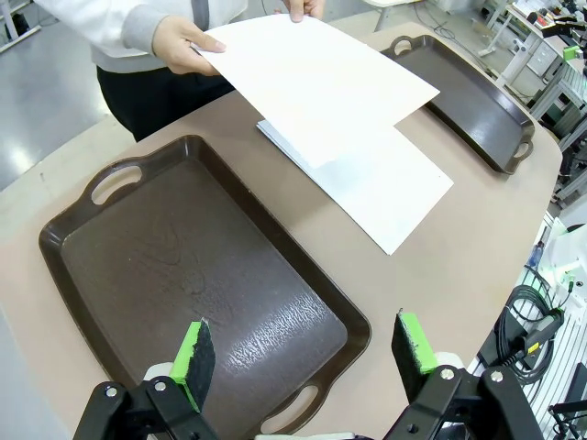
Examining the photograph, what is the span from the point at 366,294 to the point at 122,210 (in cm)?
35.8

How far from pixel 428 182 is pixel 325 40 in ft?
0.97

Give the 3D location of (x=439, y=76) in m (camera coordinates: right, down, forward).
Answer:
(0.358, -0.353, 0.692)

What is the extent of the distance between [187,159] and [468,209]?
480 mm

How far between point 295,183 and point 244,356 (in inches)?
10.09

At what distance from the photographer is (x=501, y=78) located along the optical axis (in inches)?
67.58

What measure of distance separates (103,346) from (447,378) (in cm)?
39.1

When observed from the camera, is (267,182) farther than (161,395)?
Yes

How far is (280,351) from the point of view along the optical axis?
38.1 centimetres

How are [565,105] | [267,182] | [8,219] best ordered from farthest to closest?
[565,105]
[8,219]
[267,182]

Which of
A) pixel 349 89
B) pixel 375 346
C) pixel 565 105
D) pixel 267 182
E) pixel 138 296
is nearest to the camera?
pixel 349 89

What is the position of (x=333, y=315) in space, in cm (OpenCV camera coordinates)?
(5.3, 11.9, 41.1)

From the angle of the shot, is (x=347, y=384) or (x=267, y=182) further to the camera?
(x=267, y=182)

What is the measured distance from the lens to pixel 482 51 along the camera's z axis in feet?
8.17

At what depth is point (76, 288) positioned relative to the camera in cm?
36.6

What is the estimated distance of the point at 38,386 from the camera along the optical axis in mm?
302

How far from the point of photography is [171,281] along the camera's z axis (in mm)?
395

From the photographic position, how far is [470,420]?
0.270ft

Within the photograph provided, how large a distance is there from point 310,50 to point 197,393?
0.40m

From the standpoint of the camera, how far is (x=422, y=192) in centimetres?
53.0

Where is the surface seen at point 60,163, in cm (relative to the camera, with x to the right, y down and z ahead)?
(-119.8, -30.6, 140.2)

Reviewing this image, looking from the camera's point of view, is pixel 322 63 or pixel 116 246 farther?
pixel 116 246

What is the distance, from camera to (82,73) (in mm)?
1683
